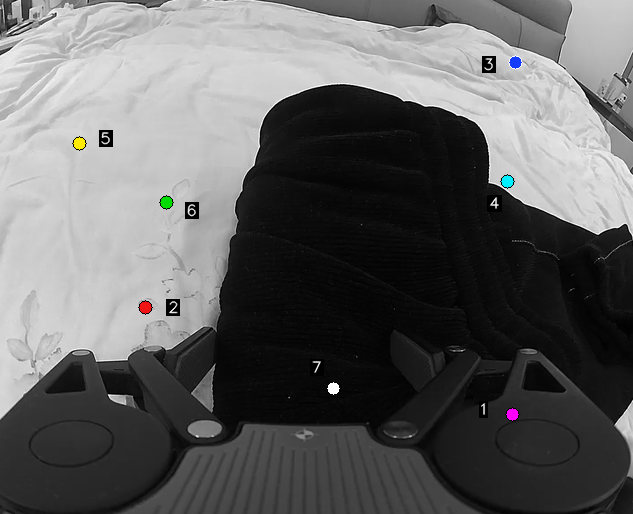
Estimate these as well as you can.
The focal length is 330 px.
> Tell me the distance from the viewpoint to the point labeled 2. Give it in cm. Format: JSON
{"value_cm": 18}
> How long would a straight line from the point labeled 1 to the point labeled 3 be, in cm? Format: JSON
{"value_cm": 93}
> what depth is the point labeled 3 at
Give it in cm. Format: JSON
{"value_cm": 64}
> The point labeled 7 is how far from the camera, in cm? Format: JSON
{"value_cm": 13}
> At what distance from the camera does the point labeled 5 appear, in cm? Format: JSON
{"value_cm": 25}
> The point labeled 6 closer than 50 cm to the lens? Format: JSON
{"value": true}
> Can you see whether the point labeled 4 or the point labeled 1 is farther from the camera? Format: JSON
{"value": "point labeled 4"}
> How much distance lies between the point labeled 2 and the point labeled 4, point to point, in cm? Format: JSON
{"value_cm": 42}
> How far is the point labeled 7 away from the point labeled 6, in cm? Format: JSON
{"value_cm": 19}
